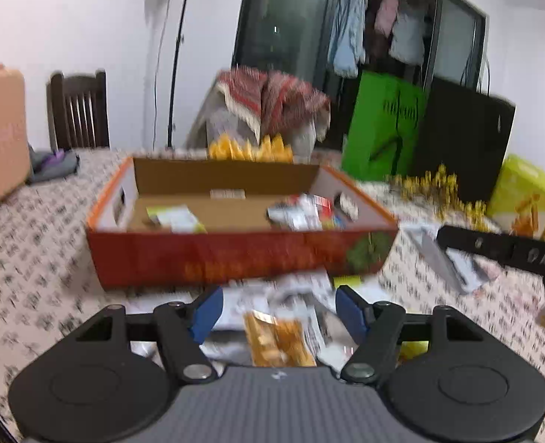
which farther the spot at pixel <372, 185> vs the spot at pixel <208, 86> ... The spot at pixel <208, 86>.
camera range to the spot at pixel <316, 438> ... 4 cm.
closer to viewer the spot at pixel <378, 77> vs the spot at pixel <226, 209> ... The spot at pixel <226, 209>.
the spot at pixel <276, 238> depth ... 25 cm.
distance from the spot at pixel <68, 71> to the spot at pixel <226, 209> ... 84 cm.
